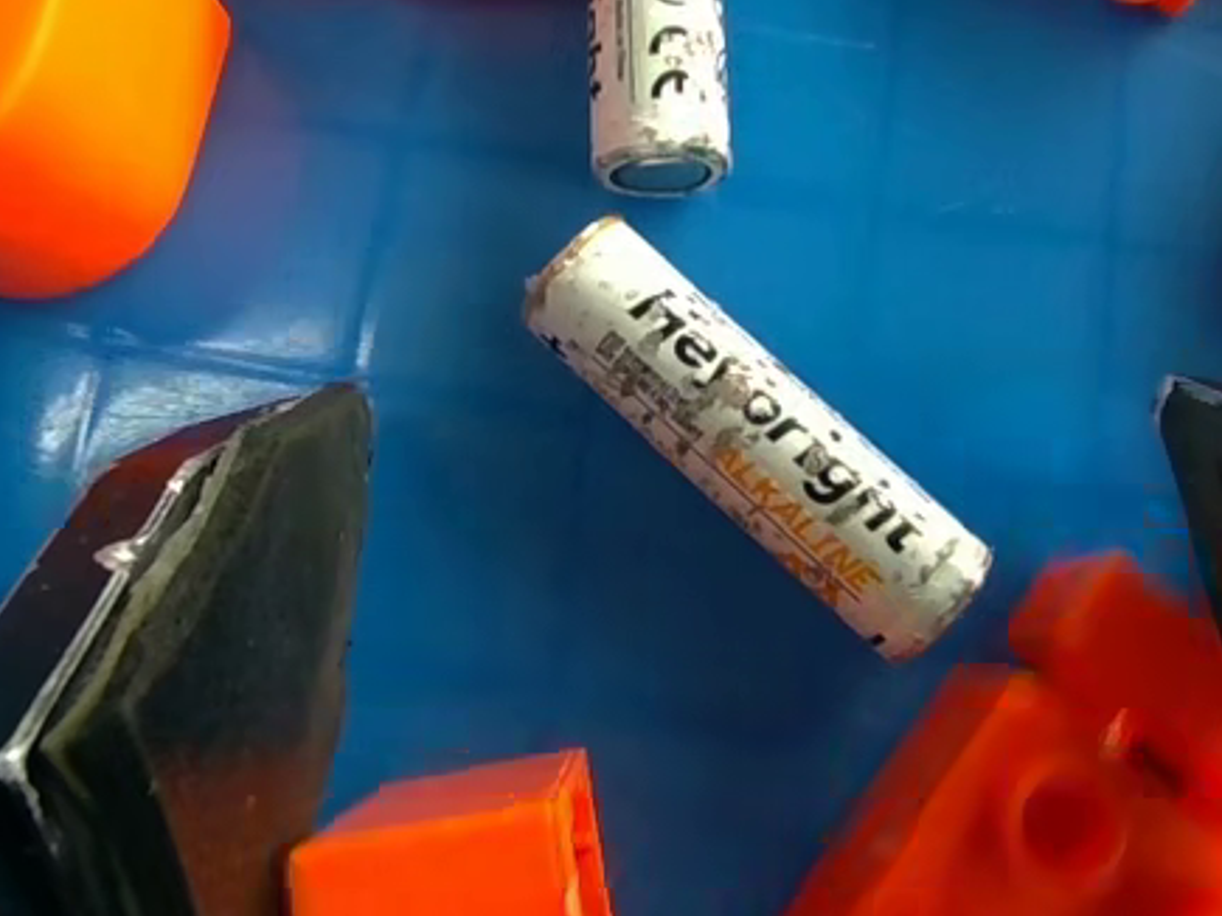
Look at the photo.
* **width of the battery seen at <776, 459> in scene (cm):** 1.3
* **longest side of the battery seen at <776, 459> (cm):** 4.6
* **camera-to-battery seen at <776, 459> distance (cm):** 9.7
